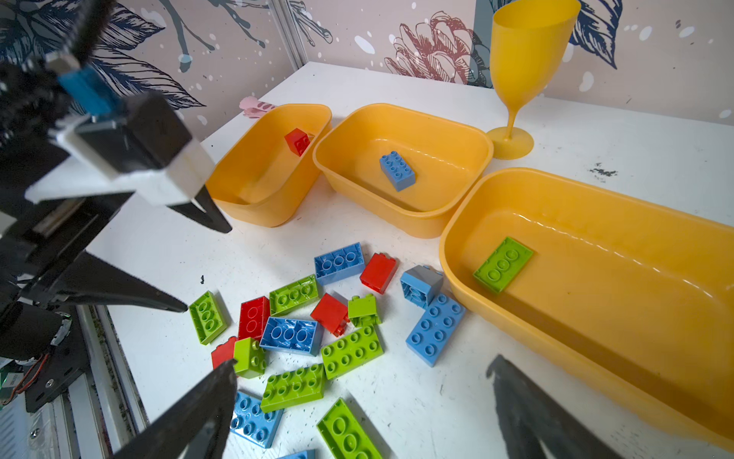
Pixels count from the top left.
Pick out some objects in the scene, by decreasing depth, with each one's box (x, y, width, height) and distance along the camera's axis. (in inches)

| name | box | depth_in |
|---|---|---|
| yellow plastic bin | [206, 104, 126, 123] | 19.7 |
| red toy brick | [284, 128, 26, 29] | 19.4 |
| yellow plastic bin | [314, 104, 179, 134] | 16.0 |
| blue toy brick | [380, 151, 36, 41] | 15.3 |
| green toy brick | [189, 291, 38, 54] | 13.3 |
| green toy brick | [270, 275, 49, 42] | 13.2 |
| blue toy brick | [314, 243, 51, 43] | 13.0 |
| red toy brick | [238, 296, 32, 44] | 12.7 |
| red toy brick | [360, 253, 37, 41] | 12.6 |
| red toy brick | [311, 293, 39, 44] | 11.9 |
| blue toy brick | [260, 316, 63, 40] | 11.6 |
| green toy brick | [474, 237, 60, 57] | 11.4 |
| green toy brick | [321, 325, 62, 54] | 10.9 |
| green toy brick | [233, 338, 33, 41] | 10.9 |
| blue toy brick | [400, 265, 43, 44] | 10.3 |
| blue toy brick | [230, 391, 53, 57] | 10.3 |
| green toy brick | [261, 363, 65, 50] | 10.3 |
| blue toy brick | [406, 293, 60, 74] | 10.2 |
| yellow plastic bin | [440, 169, 294, 282] | 9.9 |
| green toy brick | [317, 398, 65, 61] | 9.2 |

